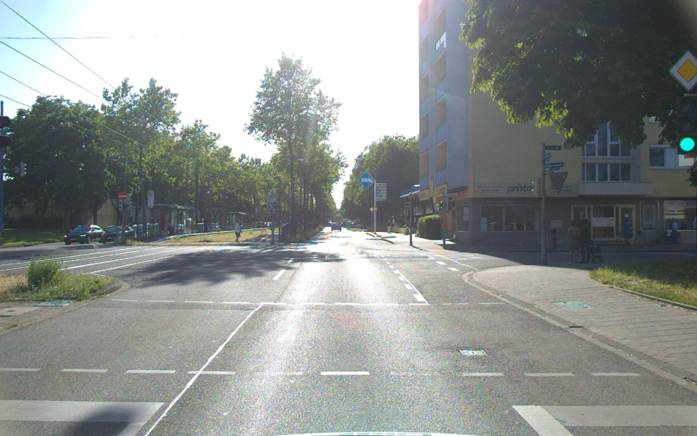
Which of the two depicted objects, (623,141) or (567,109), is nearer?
(567,109)

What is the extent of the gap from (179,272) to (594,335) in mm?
12148

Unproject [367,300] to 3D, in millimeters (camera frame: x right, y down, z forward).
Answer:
(255, 1583, 11361)

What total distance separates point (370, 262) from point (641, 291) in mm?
11437

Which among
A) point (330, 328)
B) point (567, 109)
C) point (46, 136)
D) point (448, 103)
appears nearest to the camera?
point (330, 328)

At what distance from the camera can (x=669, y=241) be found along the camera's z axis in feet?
135

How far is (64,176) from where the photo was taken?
65197 millimetres

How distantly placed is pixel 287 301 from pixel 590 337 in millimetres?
5624

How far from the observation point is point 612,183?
127 ft

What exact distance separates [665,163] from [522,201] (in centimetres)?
1011

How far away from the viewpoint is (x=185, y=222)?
5862cm

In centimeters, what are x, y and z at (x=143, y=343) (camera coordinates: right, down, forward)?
(-263, 153, 732)

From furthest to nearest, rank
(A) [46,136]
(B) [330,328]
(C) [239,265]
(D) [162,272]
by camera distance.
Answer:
1. (A) [46,136]
2. (C) [239,265]
3. (D) [162,272]
4. (B) [330,328]

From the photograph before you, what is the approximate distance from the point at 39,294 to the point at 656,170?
3940 centimetres

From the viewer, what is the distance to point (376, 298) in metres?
11.7

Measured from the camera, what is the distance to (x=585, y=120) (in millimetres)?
15564

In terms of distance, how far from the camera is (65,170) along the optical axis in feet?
220

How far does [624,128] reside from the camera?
17455 millimetres

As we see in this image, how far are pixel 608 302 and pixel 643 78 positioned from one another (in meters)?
3.99

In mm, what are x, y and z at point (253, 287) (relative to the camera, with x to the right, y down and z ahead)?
(-2296, 1601, 13419)

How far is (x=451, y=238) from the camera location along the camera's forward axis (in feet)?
149

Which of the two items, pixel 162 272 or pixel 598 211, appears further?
pixel 598 211

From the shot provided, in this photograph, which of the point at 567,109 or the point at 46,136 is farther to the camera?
the point at 46,136
